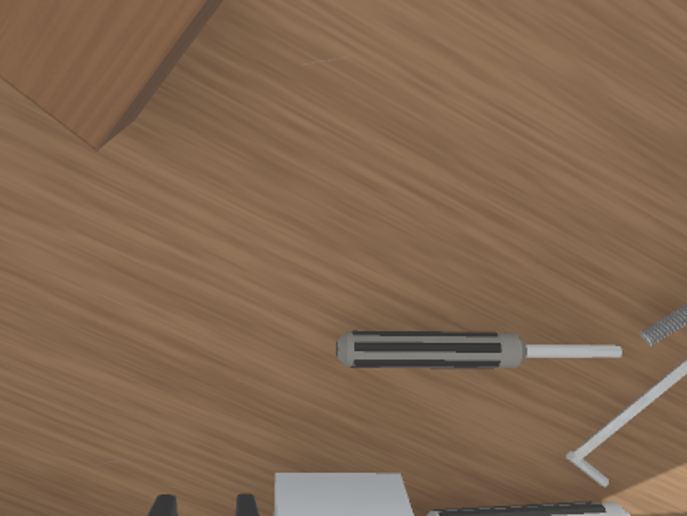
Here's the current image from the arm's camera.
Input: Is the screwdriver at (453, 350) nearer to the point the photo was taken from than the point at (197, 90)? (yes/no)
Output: no
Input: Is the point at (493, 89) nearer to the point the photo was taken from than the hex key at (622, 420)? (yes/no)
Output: yes
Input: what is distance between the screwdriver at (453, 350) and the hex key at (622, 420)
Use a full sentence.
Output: The distance of the screwdriver at (453, 350) from the hex key at (622, 420) is about 7.7 centimeters.
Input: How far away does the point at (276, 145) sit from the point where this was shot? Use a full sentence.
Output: The camera is separated from the point at (276, 145) by 19.2 centimeters.
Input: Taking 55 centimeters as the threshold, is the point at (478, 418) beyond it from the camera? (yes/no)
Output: no
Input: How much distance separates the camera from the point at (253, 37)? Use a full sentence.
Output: Relative to the camera, the point at (253, 37) sits at a depth of 18.0 centimeters.
